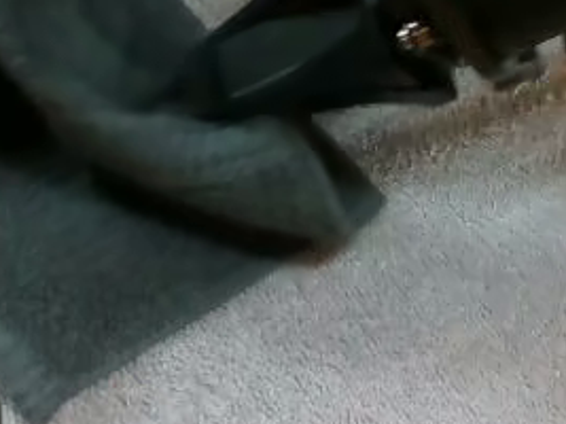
camera-to-point at 166,253 distance: 16 in
lens-to-point at 363,357 distance: 16 in
the point at 325,37 distance from lens: 14 in
camera range to the point at 397,382: 16 in
